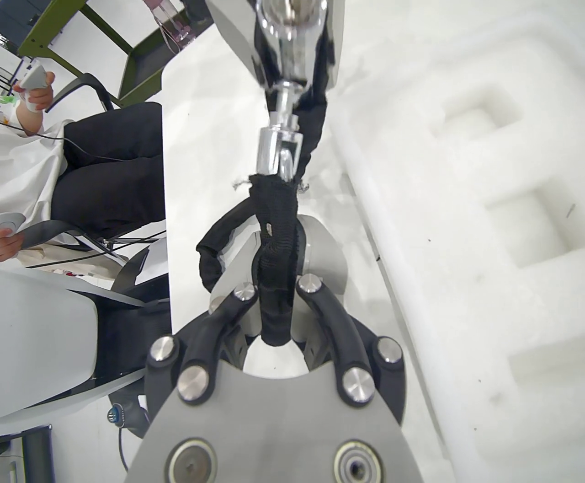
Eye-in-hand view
* **camera-to-pixel (x=53, y=399) distance (centimeters):** 29.5
* **camera-to-pixel (x=53, y=194) distance (centimeters):** 55.1
* **camera-to-pixel (x=231, y=34) distance (centimeters):** 7.4
